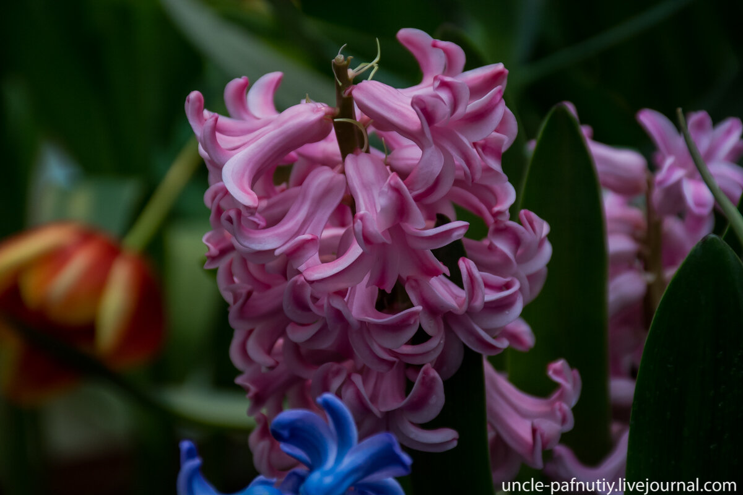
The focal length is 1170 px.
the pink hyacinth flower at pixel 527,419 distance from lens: 26.4 cm
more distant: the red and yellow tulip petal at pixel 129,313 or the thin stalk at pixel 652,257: the red and yellow tulip petal
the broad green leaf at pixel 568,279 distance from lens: 28.8 cm
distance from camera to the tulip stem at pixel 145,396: 41.1 cm
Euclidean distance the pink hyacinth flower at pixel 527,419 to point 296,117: 8.6 cm
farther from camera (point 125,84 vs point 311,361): point 125,84
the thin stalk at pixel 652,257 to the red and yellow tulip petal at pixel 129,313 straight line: 22.0 cm
